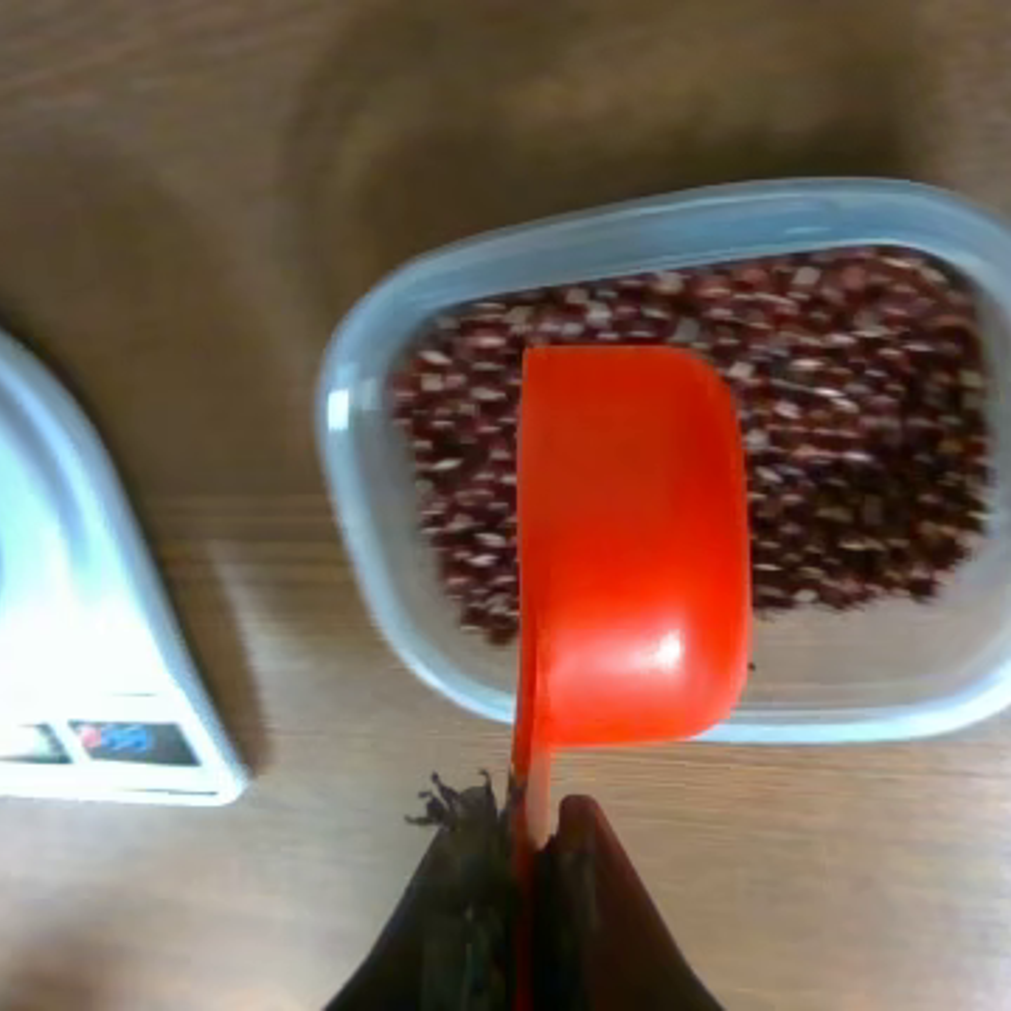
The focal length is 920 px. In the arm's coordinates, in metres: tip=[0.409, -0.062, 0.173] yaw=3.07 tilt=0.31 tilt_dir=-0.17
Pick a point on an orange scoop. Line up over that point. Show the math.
Orange scoop: at (636, 518)
Where the gripper would land: (587, 734)
Error right in the image ~ 0.003 m
Error up in the image ~ 0.025 m
Image right, in the arm's axes = (cos(yaw), sin(yaw)) = (cos(3.07), sin(3.07)) = (-0.997, 0.072)
Image up, in the arm's axes = (-sin(yaw), cos(yaw)) = (-0.072, -0.997)
Move = error right * image right + error up * image up = 0.003 * (-0.997, 0.072) + 0.025 * (-0.072, -0.997) = (-0.005, -0.025) m
Target = tip + move = (0.409, -0.062) + (-0.005, -0.025) = (0.404, -0.087) m
Distance to move = sqrt((-0.005)**2 + (-0.025)**2) = 0.025 m
Lined up before the move (within 0.02 m)? 0.025 >= 0.02, so no
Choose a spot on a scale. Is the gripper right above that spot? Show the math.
Scale: at (65, 706)
Where the gripper would land: (587, 734)
Error right in the image ~ -0.263 m
Error up in the image ~ -0.155 m (as if seen from straight overhead; perspective puts the point's pixel above the landing spot)
Image right, in the arm's axes = (cos(yaw), sin(yaw)) = (cos(3.07), sin(3.07)) = (-0.997, 0.072)
Image up, in the arm's axes = (-sin(yaw), cos(yaw)) = (-0.072, -0.997)
Move = error right * image right + error up * image up = -0.263 * (-0.997, 0.072) + (-0.155) * (-0.072, -0.997) = (0.273, 0.136) m
Target = tip + move = (0.409, -0.062) + (0.273, 0.136) = (0.682, 0.074) m
Distance to move = sqrt(0.273**2 + 0.136**2) = 0.305 m
Lined up (within 0.02 m)? 0.305 >= 0.02, so no
